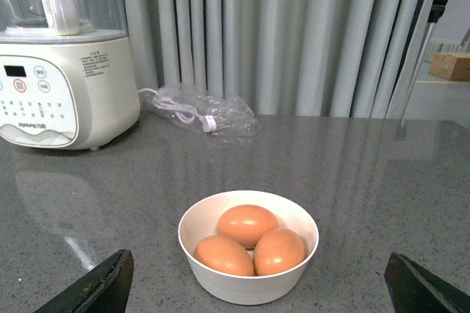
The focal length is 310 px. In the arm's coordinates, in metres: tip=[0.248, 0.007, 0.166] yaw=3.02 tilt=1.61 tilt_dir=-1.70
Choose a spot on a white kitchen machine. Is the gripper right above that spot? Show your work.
White kitchen machine: pixel (57, 85)
Going straight down, the gripper lands: below the image
Gap right in the image ≈ -0.244 m
Gap up in the image ≈ 0.368 m
Image right, in the arm's axes = (cos(yaw), sin(yaw)) = (cos(3.02), sin(3.02)) = (-0.993, 0.121)
Image up, in the arm's axes = (-sin(yaw), cos(yaw)) = (-0.121, -0.993)
Move = gap right × image right + gap up × image up = -0.244 × (-0.993, 0.121) + 0.368 × (-0.121, -0.993) = (0.198, -0.395) m
Goal = tip + move = (0.248, 0.007) + (0.198, -0.395) = (0.446, -0.388) m
Length of the move = √(0.198² + (-0.395)²) = 0.442 m
Lined up (within 0.02 m)? 0.442 ≥ 0.02, so no
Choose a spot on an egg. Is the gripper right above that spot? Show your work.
Egg: pixel (280, 250)
Going straight down, the gripper lands: below the image
Gap right in the image ≈ 0.030 m
Gap up in the image ≈ 0.118 m
Image right, in the arm's axes = (cos(yaw), sin(yaw)) = (cos(3.02), sin(3.02)) = (-0.993, 0.121)
Image up, in the arm's axes = (-sin(yaw), cos(yaw)) = (-0.121, -0.993)
Move = gap right × image right + gap up × image up = 0.030 × (-0.993, 0.121) + 0.118 × (-0.121, -0.993) = (-0.044, -0.114) m
Goal = tip + move = (0.248, 0.007) + (-0.044, -0.114) = (0.204, -0.107) m
Length of the move = √((-0.044)² + (-0.114)²) = 0.122 m
Lined up (within 0.02 m)? 0.122 ≥ 0.02, so no
